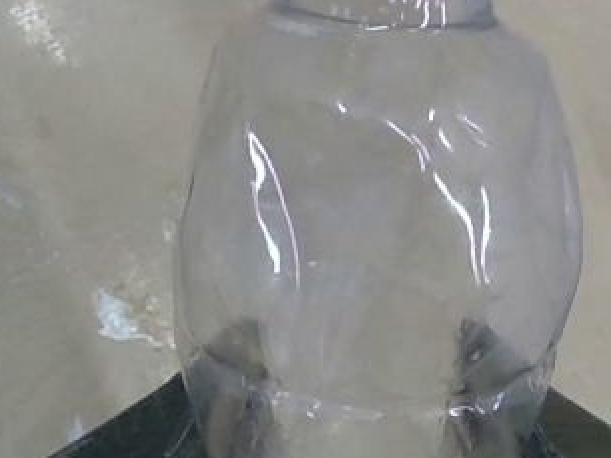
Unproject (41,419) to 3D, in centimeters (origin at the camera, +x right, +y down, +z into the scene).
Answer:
(-10.5, 7.6, 32.1)

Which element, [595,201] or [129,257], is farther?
[595,201]

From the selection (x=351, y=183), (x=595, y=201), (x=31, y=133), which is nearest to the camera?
(x=351, y=183)

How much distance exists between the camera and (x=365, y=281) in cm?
7.9

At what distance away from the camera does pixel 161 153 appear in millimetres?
353

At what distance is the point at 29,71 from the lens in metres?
0.338

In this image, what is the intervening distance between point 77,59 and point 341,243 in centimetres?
29.4

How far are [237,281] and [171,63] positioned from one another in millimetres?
294

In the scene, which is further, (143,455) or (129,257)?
(129,257)

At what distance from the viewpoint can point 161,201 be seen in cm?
35.0

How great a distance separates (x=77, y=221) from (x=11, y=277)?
0.034 metres

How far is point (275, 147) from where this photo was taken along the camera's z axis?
0.266ft

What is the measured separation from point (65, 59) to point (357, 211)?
294 millimetres

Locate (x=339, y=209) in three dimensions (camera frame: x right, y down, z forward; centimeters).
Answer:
(0.4, -0.2, 8.0)

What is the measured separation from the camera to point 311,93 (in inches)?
3.17

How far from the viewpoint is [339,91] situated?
80 mm

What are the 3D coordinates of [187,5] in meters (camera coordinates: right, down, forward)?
(-0.053, -0.102, 0.366)

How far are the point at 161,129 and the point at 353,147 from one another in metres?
0.285

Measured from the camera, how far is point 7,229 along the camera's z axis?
1.072ft

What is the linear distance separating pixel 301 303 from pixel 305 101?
0.067 ft

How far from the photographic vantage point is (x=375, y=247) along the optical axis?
0.261 feet

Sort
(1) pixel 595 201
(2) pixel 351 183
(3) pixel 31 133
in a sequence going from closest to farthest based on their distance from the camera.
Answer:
(2) pixel 351 183
(3) pixel 31 133
(1) pixel 595 201

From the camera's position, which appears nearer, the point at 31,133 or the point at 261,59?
the point at 261,59
